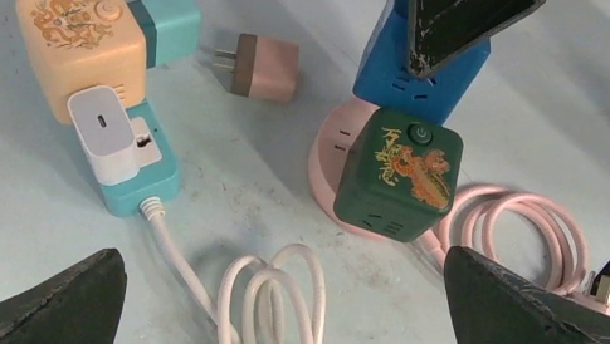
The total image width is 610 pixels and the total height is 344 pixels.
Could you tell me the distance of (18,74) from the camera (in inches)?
14.69

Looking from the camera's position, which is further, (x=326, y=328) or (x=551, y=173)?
(x=551, y=173)

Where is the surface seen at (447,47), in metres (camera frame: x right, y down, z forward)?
(0.074, -0.065, 0.286)

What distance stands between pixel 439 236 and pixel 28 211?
0.274m

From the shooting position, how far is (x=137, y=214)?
348 millimetres

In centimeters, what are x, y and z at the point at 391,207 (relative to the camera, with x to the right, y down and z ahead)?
(4.7, 2.0, 29.6)

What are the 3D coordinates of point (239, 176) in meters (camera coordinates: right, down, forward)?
(-0.046, 0.003, 0.374)

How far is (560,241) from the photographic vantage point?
39.7 cm

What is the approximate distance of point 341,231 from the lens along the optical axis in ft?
1.218

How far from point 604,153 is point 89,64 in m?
0.398

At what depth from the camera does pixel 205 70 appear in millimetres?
405

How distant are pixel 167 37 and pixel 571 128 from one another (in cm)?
33.0

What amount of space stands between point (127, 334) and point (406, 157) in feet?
0.636

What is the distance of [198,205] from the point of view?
0.359m

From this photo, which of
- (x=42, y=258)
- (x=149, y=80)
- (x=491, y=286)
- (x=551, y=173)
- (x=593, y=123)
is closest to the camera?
(x=491, y=286)

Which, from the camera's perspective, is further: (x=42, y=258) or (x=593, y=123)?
(x=593, y=123)

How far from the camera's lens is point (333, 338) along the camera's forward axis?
1.114 feet

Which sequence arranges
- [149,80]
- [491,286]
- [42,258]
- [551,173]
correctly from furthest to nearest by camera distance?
1. [551,173]
2. [149,80]
3. [42,258]
4. [491,286]

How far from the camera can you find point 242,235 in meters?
0.356

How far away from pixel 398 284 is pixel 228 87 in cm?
18.7

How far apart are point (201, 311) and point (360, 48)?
0.244 meters

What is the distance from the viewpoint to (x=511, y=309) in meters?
0.104

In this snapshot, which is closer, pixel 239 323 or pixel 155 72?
pixel 239 323
